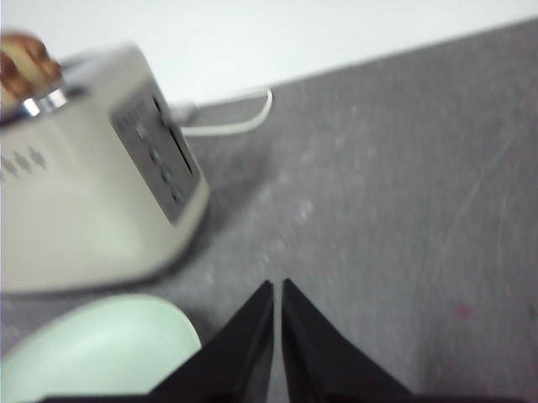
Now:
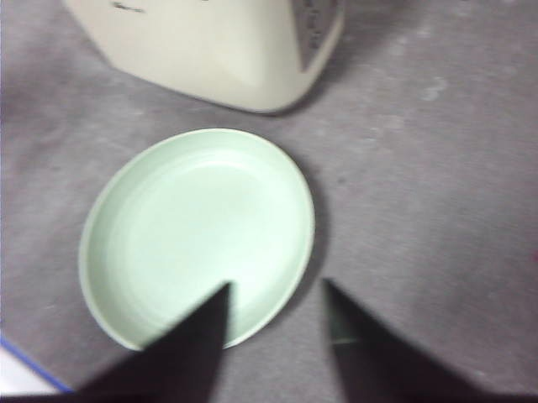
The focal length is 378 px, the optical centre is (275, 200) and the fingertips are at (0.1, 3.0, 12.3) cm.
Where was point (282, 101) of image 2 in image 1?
[160, 256]
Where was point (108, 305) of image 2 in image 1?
out of view
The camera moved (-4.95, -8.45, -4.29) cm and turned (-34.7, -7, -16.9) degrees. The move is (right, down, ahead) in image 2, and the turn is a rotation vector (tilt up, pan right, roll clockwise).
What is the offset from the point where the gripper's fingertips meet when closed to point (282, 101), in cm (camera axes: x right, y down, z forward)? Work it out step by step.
Same point in image 1: (160, 256)
Lens distortion: small
Without the rotation = (160, 256) rotated by (34.7, 7, 16.9) degrees = (223, -16)
Parallax in y = -16 - 101 = -117 px
Pixels from centre = -16 - 200 = -216 px
Depth = (focal length × move down - pixels from centre × move ahead) / parallax = (378 × (-8.45) - (-216) × (-4.29)) / (-117) = (-3194.1 - 926.64) / (-117) = -4120.74 / (-117) = 35.2 cm
Right of the camera = (x - centre x) × depth / focal length = (282 - 275) × 35.2 / 378 = 0.7 cm
Down from the camera = (y - centre y) × depth / focal length = (101 - 200) × 35.2 / 378 = -9.2 cm
From the fingertips = (right, down, depth) - fingertips = (0.7, -9.2, 35.2) - (0.1, 3.0, 12.3) = (0.6, -12.2, 22.9) cm
If I closed now, would that point be between the fingertips? no
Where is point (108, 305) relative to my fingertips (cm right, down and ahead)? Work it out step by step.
Same point in image 1: out of view, so can't triangulate
Depth ≈ 31.2 cm
Right of the camera = (x - centre x) × depth / focal length = (108 - 275) × 31.2 / 378 = -13.8 cm
Down from the camera = (y - centre y) × depth / focal length = (305 - 200) × 31.2 / 378 = 8.7 cm
From the fingertips = (right, down, depth) - fingertips = (-13.8, 8.7, 31.2) - (0.1, 3.0, 12.3) = (-13.9, 5.7, 18.9) cm
If I closed now, would that point be between the fingertips? no
